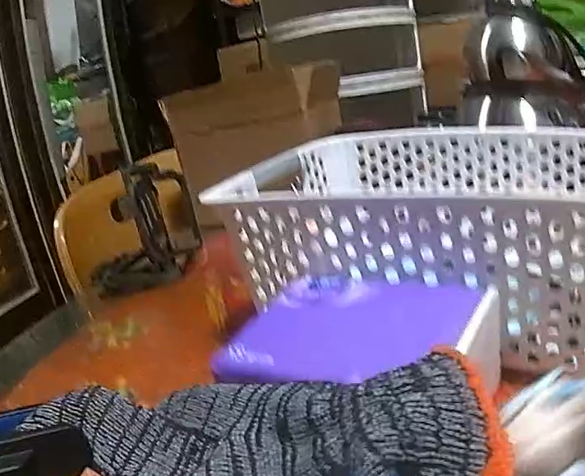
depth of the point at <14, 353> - 501 mm
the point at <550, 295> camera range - 243 mm
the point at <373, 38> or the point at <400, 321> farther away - the point at <373, 38>
